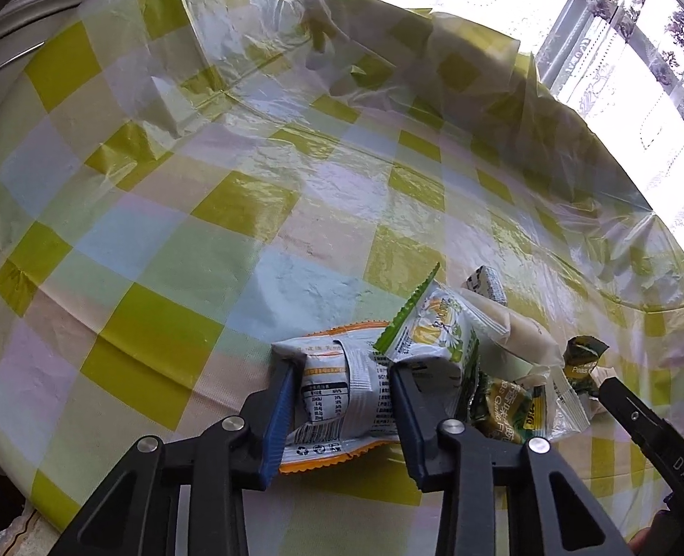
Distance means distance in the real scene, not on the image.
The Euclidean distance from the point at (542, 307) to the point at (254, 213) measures 24.4 cm.
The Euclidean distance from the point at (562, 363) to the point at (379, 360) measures 13.3 cm.
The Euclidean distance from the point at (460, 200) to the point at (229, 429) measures 28.0 cm.
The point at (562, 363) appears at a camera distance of 14.4 cm.
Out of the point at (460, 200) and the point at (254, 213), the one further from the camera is the point at (460, 200).
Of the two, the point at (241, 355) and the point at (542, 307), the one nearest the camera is the point at (241, 355).
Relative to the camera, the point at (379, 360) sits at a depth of 10.9 cm.
